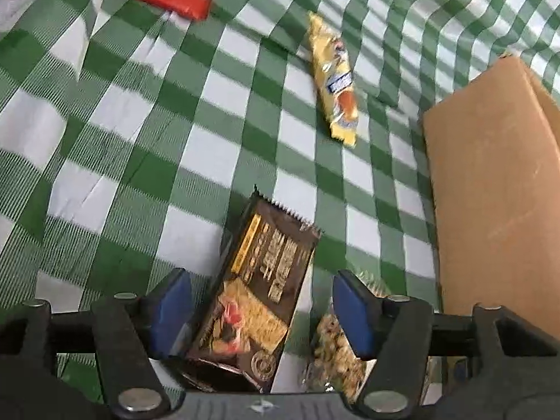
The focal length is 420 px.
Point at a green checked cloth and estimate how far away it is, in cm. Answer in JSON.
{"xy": [141, 139], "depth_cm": 22.4}
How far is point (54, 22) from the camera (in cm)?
18.8
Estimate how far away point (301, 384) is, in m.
0.201
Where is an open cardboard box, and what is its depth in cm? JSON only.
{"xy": [501, 195], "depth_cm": 30.3}
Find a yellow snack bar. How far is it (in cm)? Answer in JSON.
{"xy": [335, 83], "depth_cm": 33.7}
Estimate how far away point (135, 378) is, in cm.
6.4
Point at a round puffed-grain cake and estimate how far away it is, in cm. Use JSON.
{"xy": [333, 358], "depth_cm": 20.2}
